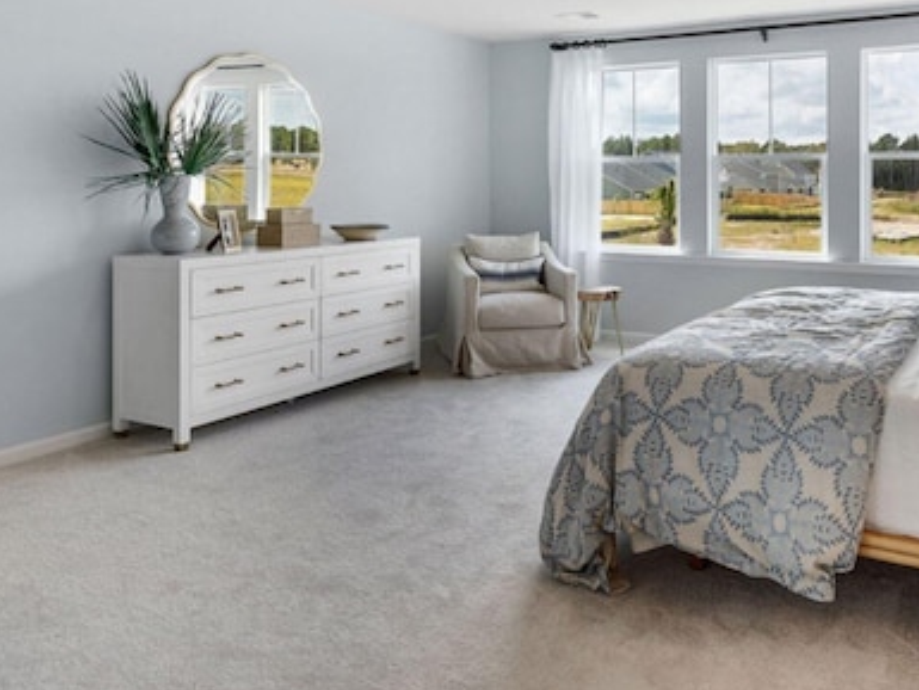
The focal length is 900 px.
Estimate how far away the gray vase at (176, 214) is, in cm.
430.1
